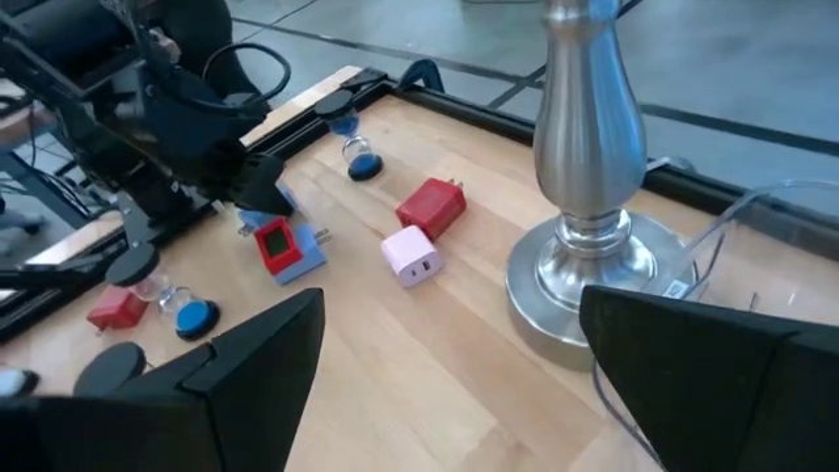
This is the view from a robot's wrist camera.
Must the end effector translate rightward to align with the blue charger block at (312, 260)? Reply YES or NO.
NO

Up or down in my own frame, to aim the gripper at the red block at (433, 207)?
down

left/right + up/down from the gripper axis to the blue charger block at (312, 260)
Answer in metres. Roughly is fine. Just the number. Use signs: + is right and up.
(-0.12, -0.12)

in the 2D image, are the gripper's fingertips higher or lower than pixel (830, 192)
lower

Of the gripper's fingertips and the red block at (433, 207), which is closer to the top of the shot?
the red block at (433, 207)

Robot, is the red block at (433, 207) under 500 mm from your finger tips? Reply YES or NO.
YES

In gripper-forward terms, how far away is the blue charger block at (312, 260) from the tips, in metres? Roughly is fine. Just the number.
0.30

